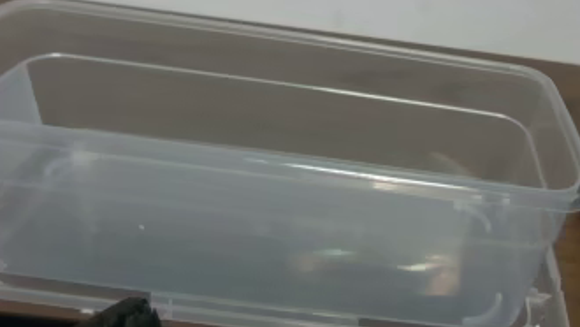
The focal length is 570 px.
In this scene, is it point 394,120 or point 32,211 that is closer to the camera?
point 32,211

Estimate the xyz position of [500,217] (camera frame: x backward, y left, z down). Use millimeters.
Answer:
(-236, -90, 23)

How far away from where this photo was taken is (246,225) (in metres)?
0.271

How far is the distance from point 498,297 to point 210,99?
0.694ft

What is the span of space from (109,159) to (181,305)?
8.9cm

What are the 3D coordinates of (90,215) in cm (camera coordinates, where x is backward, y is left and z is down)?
(-28.7, 9.0, 2.3)

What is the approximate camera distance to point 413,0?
0.570 metres

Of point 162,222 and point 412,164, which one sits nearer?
point 162,222

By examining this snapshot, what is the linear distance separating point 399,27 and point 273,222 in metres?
0.386

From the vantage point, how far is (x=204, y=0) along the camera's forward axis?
612 millimetres

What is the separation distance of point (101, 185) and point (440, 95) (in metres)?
0.194

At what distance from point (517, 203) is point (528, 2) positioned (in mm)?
400

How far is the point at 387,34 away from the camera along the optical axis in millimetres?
598

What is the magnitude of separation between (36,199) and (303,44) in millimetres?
160

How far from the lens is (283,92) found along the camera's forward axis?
0.363 m

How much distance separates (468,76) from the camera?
0.330 meters

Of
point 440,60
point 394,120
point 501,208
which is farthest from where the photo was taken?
point 394,120

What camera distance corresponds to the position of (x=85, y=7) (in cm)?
36.0

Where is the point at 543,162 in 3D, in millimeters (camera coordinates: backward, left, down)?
(-281, -132, 0)

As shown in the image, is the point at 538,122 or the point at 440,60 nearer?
the point at 538,122

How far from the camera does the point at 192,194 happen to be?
0.264 metres

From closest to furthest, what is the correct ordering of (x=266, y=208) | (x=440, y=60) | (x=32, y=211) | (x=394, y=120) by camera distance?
(x=266, y=208)
(x=32, y=211)
(x=440, y=60)
(x=394, y=120)

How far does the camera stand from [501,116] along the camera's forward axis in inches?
13.21
